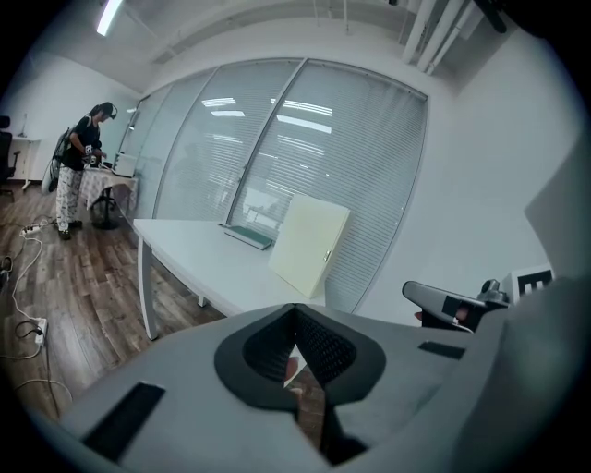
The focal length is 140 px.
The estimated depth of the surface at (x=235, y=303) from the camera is 11.4 inches.
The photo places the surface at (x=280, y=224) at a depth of 34.6 inches.
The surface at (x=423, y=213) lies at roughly 26.3 inches from the camera.
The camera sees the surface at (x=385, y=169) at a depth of 28.4 inches.
